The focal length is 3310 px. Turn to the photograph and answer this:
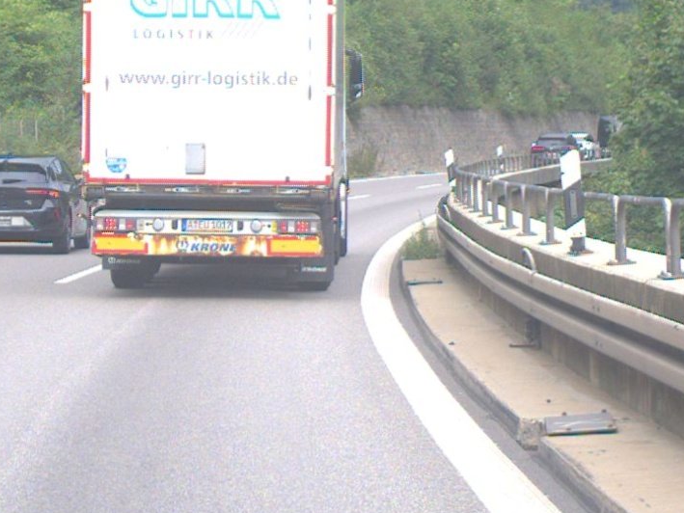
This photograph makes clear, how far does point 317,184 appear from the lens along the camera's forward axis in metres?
32.5

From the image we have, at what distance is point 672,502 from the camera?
13326 millimetres

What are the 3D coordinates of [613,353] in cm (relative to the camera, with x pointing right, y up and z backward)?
(162, -58, -1999)

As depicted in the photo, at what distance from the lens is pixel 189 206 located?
33.0m

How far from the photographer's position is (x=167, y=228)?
108ft

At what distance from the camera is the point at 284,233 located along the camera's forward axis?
3278 cm

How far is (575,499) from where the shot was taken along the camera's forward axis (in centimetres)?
1464

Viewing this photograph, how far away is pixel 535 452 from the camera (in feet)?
55.4

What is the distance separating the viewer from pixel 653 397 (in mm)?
17920

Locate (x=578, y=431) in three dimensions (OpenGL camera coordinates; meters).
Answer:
(1.19, -0.88, -16.83)

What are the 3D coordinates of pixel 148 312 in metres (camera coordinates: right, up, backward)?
(-1.77, -0.51, -30.11)

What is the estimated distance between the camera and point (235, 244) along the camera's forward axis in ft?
107
